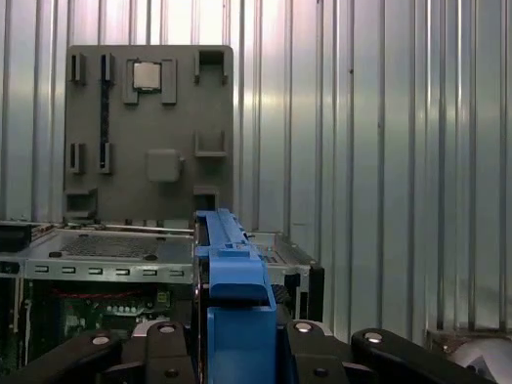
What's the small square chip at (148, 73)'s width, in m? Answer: 0.033 meters.
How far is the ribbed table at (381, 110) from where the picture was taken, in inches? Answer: 19.6 inches.
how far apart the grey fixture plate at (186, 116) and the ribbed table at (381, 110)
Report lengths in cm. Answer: 25.2 centimeters.
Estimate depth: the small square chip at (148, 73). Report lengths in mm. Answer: 476 millimeters.
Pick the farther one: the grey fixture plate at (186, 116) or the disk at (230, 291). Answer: The grey fixture plate.
